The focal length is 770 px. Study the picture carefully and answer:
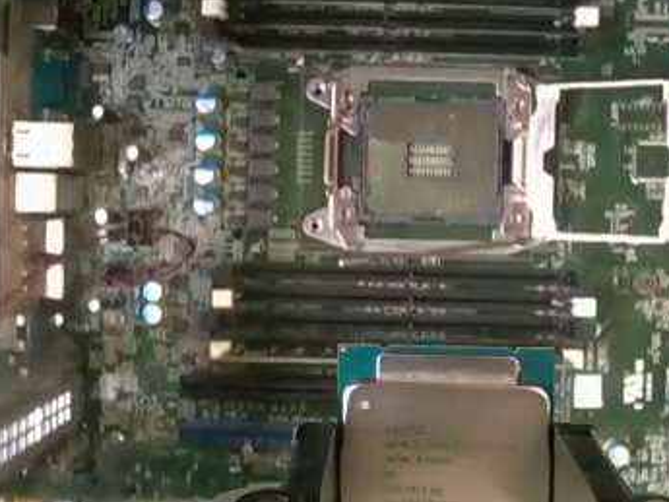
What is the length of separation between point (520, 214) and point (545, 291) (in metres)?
0.034

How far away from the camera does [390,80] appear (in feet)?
1.023

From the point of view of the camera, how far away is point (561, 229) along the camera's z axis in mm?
311

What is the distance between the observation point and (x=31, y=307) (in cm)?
31.2

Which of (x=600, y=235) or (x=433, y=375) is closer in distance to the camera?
(x=433, y=375)

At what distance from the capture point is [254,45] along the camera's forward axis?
0.315m

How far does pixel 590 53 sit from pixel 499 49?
3.9cm

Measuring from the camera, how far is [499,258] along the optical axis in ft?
1.029

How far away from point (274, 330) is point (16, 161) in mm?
117

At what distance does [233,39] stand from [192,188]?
0.208 ft

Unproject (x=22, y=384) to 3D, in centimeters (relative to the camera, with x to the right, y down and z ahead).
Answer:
(-11.2, 4.8, 28.6)

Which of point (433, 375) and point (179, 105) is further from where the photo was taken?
point (179, 105)

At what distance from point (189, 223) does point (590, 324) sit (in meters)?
0.167

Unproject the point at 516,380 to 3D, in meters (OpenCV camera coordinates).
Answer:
(0.038, 0.027, 0.159)

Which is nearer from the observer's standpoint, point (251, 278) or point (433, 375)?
point (433, 375)

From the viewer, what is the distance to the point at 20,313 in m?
0.307

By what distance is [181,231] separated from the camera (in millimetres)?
321

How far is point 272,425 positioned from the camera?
1.064 feet

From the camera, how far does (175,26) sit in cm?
31.6

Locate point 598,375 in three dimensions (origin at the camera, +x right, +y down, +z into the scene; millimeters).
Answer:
(110, 52, 315)

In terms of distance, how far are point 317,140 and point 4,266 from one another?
129 millimetres
